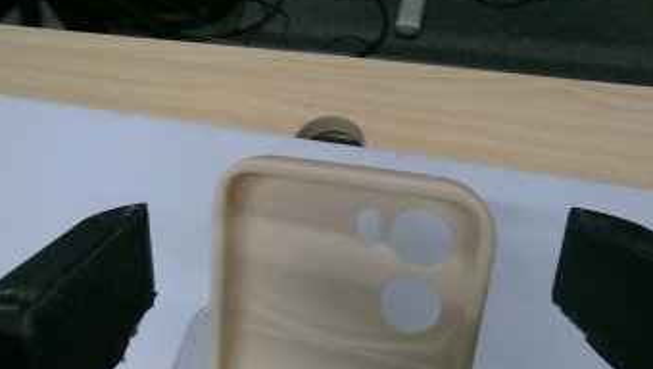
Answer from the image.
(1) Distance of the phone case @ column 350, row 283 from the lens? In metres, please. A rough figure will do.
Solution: 0.13 m.
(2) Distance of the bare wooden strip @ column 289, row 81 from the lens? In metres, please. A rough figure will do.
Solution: 0.32 m.
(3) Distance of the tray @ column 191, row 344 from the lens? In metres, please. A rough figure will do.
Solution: 0.21 m.
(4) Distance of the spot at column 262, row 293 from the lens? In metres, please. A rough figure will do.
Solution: 0.14 m.
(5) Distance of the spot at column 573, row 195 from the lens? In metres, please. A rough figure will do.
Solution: 0.23 m.
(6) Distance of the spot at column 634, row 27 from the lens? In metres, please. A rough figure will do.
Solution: 1.05 m.
